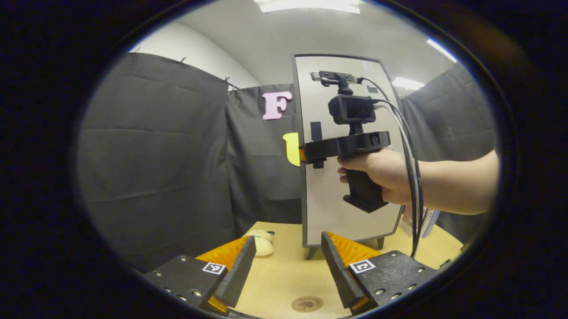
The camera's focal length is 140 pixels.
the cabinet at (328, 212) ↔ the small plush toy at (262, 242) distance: 34.6 cm
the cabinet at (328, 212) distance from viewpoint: 43.3 cm
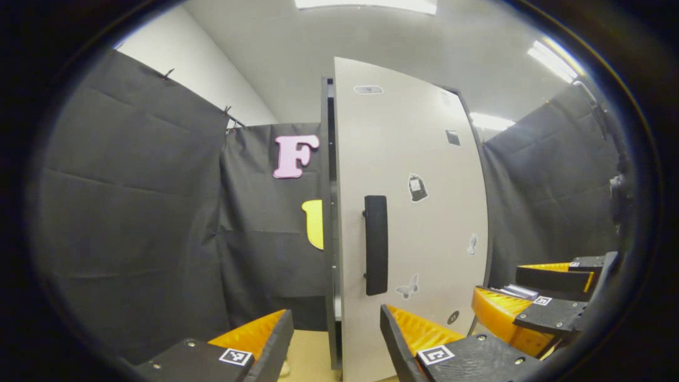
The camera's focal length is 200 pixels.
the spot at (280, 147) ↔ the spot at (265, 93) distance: 182.3 cm
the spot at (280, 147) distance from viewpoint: 118.1 cm
